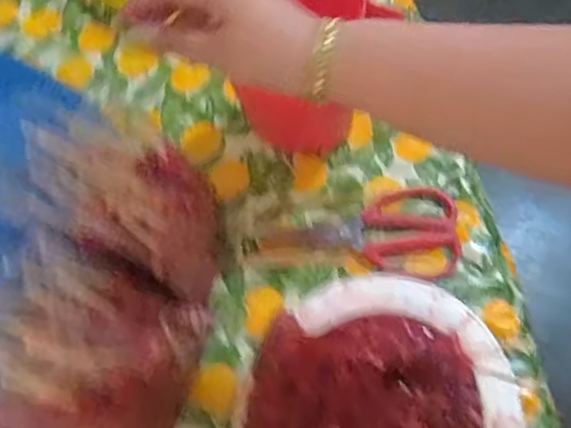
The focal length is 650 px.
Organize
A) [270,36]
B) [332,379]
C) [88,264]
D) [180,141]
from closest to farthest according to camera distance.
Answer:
[270,36]
[88,264]
[332,379]
[180,141]

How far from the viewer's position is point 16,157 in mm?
569

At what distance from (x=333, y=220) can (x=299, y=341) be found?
0.452 ft

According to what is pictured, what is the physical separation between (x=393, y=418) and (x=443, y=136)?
0.905ft

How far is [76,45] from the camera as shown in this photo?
0.83m

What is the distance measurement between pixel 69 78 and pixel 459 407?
0.58 meters

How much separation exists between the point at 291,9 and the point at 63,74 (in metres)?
0.48

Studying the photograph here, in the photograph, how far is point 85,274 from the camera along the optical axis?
55.0 centimetres

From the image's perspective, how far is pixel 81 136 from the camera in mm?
587

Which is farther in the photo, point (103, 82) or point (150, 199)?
point (103, 82)

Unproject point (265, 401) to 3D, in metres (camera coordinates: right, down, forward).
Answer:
(-0.012, 0.154, 0.598)

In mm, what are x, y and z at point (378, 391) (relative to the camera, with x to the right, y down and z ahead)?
(86, 154, 604)

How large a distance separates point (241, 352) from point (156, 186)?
190 mm

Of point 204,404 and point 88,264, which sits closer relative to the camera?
point 88,264

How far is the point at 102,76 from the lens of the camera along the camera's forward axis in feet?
2.68

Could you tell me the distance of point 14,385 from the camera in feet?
1.75

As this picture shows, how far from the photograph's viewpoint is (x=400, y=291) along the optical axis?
2.150 feet

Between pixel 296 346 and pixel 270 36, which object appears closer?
pixel 270 36

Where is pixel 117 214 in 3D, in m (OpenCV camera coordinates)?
(-0.129, -0.004, 0.558)

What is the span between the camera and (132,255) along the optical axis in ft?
1.87

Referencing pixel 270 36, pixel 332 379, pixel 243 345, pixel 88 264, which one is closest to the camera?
pixel 270 36

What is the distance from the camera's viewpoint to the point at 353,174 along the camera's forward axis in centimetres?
72.9

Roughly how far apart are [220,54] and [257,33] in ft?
0.09
